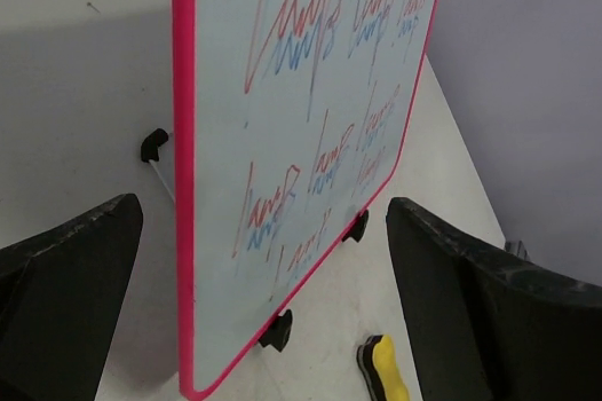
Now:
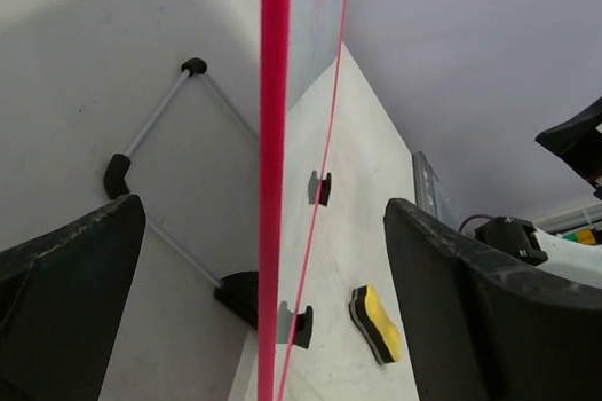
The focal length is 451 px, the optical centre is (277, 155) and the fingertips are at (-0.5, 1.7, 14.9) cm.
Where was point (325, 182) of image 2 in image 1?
[361, 217]
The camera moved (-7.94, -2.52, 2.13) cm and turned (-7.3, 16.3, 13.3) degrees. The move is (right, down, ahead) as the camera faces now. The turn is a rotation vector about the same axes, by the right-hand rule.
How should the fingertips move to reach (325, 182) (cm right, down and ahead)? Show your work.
Match in image 1: (361, 217)
Lens distortion: small
With the camera's turn undone = (361, 217) rotated by (7.3, -16.3, -13.3) degrees = (238, 153)
Parallax in x = 238 - 325 = -87 px
Pixels from centre = 238 - 277 = -39 px
Depth = (focal length × move right - pixels from centre × move ahead) / parallax = (451 × (-7.94) - (-39) × 2.13) / (-87) = (-3580.94 - (-83.07)) / (-87) = -3497.87 / (-87) = 40.2 cm
Right of the camera = (x - centre x) × depth / focal length = (325 - 277) × 40.2 / 451 = 4.3 cm
Down from the camera = (y - centre y) × depth / focal length = (182 - 155) × 40.2 / 451 = 2.4 cm
Offset = (right, down, depth) - fingertips = (4.3, 2.4, 40.2) - (-0.5, 1.7, 14.9) = (4.8, 0.7, 25.3) cm
Between the fingers? no
